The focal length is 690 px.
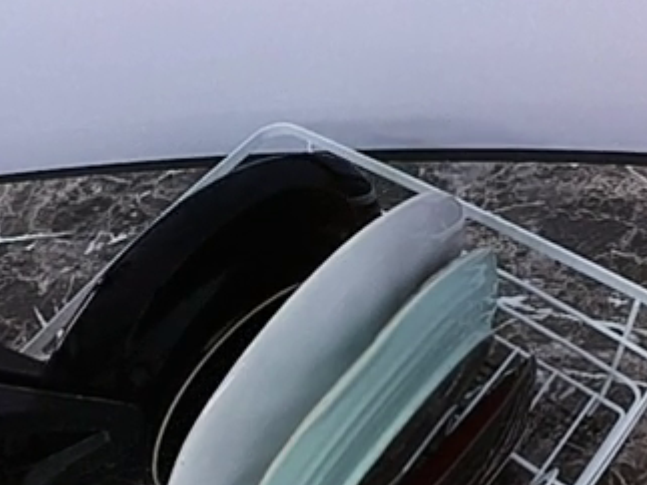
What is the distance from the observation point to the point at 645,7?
0.465m

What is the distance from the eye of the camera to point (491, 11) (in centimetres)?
50.5

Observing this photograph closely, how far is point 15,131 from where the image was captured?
71.4 centimetres

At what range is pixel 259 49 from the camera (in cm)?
57.9

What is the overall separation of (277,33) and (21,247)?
1.067 ft

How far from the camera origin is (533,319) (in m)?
0.459

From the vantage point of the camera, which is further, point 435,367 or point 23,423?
point 435,367

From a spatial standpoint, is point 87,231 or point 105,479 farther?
point 87,231

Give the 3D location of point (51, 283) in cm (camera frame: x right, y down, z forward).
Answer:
(-24.9, 3.3, 59.6)

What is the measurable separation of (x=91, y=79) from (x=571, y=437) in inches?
21.01

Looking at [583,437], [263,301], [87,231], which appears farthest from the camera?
[87,231]

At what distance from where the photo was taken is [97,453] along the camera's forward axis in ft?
0.797

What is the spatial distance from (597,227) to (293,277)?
1.028 feet

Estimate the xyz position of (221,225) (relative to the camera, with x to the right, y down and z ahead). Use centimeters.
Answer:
(-3.8, -0.7, 25.8)

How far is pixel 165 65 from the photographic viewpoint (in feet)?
1.997

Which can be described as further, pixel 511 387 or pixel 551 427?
pixel 551 427

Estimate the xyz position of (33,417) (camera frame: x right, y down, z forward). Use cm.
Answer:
(-10.2, 5.9, 21.9)

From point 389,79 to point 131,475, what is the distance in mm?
415

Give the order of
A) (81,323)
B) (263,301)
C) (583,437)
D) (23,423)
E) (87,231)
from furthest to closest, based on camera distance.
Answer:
(87,231) > (583,437) > (263,301) > (81,323) > (23,423)

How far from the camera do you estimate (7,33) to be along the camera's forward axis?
60.6cm

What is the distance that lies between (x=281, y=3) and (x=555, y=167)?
0.262 meters

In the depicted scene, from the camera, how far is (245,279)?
0.877 feet

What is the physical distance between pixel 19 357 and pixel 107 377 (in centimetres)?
3.6
